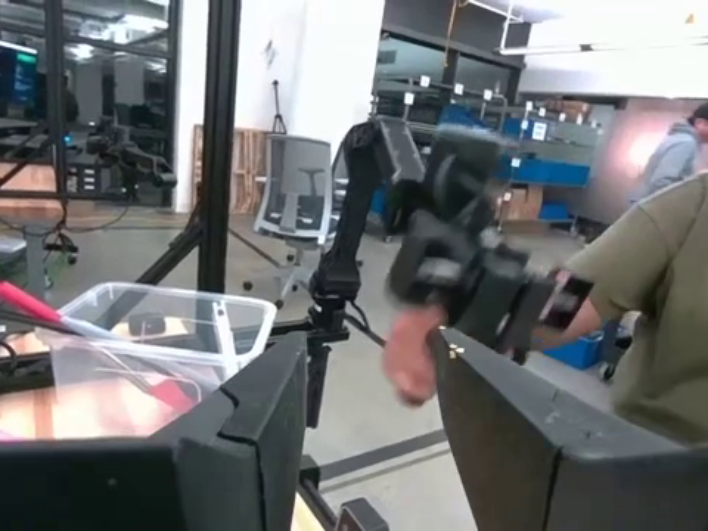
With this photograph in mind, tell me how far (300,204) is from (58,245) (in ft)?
5.66

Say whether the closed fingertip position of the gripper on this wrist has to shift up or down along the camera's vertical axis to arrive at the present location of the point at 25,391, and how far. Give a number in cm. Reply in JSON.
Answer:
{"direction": "down", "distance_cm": 15.5}

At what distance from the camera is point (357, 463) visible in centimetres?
187.9

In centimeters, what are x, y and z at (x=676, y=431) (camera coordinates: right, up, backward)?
(43.2, -22.3, -65.2)

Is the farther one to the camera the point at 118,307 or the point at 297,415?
the point at 118,307

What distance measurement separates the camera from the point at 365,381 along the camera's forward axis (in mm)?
2501

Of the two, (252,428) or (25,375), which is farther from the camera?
(25,375)

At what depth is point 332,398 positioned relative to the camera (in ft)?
7.56

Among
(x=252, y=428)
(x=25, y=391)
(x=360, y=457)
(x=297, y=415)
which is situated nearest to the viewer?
(x=252, y=428)

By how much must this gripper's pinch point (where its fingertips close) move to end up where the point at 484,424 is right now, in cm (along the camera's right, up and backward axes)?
(1.6, -0.6, 2.9)

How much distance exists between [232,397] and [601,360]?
323.9cm

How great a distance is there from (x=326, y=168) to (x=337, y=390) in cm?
149.4

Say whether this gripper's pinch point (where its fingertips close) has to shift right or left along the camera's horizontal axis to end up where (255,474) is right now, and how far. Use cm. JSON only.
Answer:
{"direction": "left", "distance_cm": 1.7}

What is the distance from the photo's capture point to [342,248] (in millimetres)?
838

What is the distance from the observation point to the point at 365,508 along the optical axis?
18.00 inches

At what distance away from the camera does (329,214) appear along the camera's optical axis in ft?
10.44

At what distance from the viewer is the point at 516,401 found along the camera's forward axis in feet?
0.23

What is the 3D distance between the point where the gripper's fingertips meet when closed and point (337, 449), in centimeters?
198.3

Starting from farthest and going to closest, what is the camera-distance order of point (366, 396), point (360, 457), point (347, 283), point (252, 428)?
1. point (366, 396)
2. point (360, 457)
3. point (347, 283)
4. point (252, 428)

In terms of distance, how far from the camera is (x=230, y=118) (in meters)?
0.69

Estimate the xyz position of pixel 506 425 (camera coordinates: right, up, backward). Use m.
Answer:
(0.023, -0.024, -0.073)

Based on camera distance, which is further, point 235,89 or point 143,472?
point 235,89

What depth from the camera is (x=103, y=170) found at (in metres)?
1.95

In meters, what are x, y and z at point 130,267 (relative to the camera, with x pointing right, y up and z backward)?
(-1.599, -0.017, -3.339)

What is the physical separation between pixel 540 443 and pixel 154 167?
6.357 feet

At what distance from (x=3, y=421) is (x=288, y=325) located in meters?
0.47

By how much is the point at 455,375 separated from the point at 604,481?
0.04 meters
